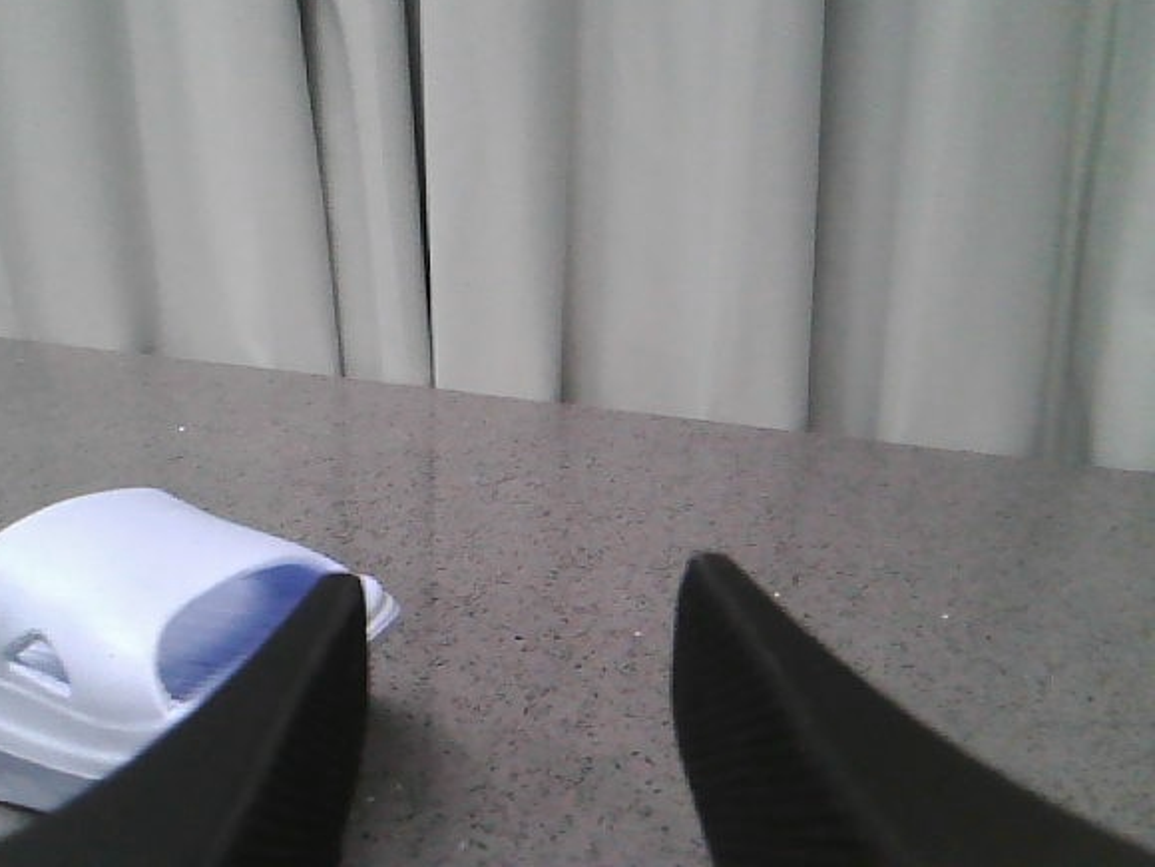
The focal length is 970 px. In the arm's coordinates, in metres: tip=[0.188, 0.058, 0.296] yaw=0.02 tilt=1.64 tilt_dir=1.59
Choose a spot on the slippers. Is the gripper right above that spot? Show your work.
Slippers: at (70, 630)
Where the gripper would land: below the picture
Error right in the picture ≈ -0.127 m
Error up in the picture ≈ 0.139 m
Picture right, in the arm's axes = (cos(yaw), sin(yaw)) = (cos(0.02), sin(0.02)) = (1.000, 0.020)
Picture up, in the arm's axes = (-sin(yaw), cos(yaw)) = (-0.020, 1.000)
Move = error right × picture right + error up × picture up = -0.127 × (1.000, 0.020) + 0.139 × (-0.020, 1.000) = (-0.130, 0.136) m
Goal = tip + move = (0.188, 0.058) + (-0.130, 0.136) = (0.058, 0.194) m
Length of the move = √((-0.130)² + 0.136²) = 0.188 m
Lined up (within 0.02 m)? 0.188 ≥ 0.02, so no
